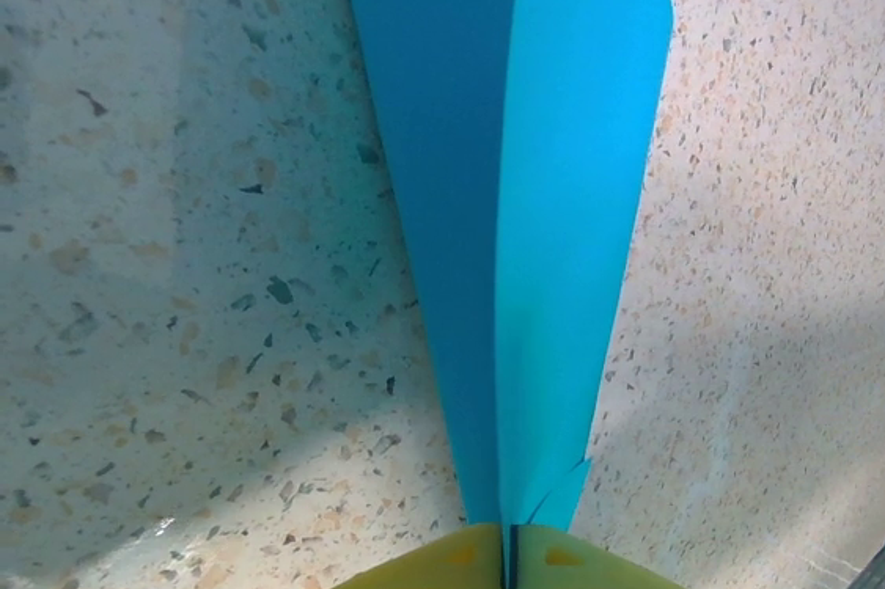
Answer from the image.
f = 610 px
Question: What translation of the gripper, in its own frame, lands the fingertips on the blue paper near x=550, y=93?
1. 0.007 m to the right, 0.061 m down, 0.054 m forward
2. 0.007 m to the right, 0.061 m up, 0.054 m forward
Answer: 2

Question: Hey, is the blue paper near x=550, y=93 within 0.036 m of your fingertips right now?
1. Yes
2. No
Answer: 2

